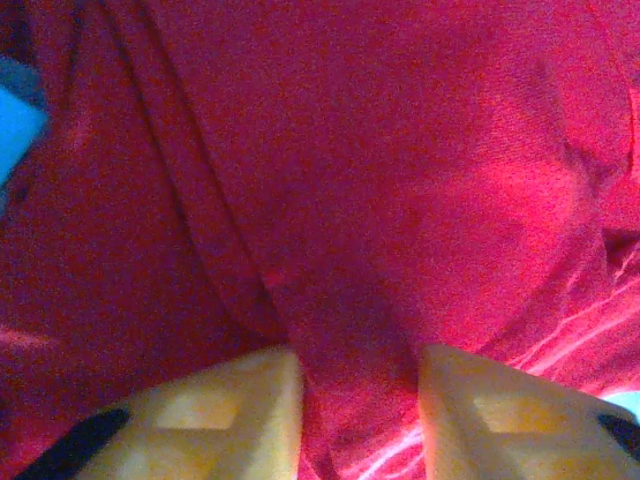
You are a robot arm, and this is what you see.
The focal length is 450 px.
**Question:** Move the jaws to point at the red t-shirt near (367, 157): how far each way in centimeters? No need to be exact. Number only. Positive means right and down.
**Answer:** [0, -4]

